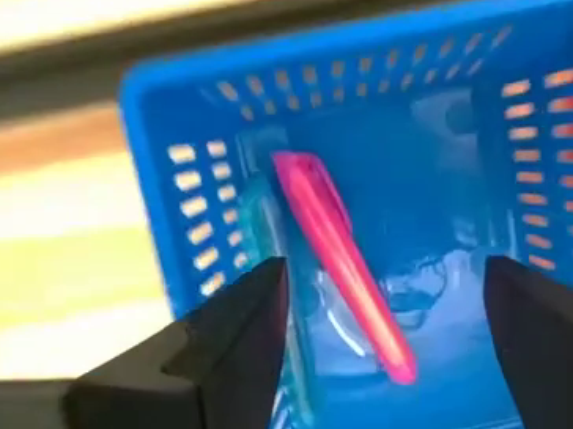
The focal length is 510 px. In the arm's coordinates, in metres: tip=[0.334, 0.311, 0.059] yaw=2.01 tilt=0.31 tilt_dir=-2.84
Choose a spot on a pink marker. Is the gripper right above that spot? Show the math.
Pink marker: at (343, 266)
Where the gripper would land: (366, 243)
Error right in the image ≈ -0.008 m
Error up in the image ≈ -0.006 m
Image right, in the arm's axes = (cos(yaw), sin(yaw)) = (cos(2.01), sin(2.01)) = (-0.425, 0.905)
Image up, in the arm's axes = (-sin(yaw), cos(yaw)) = (-0.905, -0.425)
Move = error right × image right + error up × image up = -0.008 × (-0.425, 0.905) + (-0.006) × (-0.905, -0.425) = (0.009, -0.005) m
Goal = tip + move = (0.334, 0.311) + (0.009, -0.005) = (0.343, 0.306) m
Length of the move = √(0.009² + (-0.005)²) = 0.010 m
Lined up (within 0.02 m)? 0.010 < 0.02, so yes
